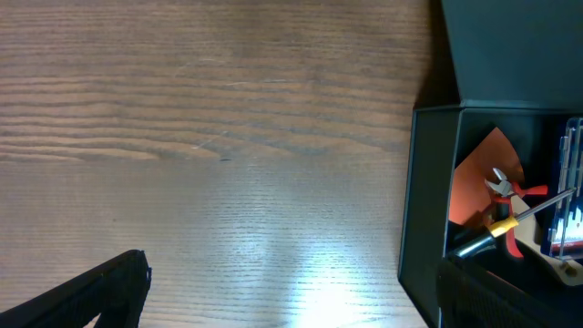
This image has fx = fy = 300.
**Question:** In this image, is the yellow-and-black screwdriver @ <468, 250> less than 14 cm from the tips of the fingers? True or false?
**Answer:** false

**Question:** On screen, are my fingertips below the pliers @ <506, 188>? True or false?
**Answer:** True.

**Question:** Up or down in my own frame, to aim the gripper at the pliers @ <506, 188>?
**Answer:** To aim directly at the pliers @ <506, 188>, the end effector must shift, in its own frame, down.

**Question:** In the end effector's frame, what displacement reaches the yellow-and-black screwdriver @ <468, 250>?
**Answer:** The gripper should go 16.3 cm right, 11.9 cm down and 14.0 cm forward.

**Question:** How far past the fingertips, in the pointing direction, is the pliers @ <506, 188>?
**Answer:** 15.6 cm ahead.

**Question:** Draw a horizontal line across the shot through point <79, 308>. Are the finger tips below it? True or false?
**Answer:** False.

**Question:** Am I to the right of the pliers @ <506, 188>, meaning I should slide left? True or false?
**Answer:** false

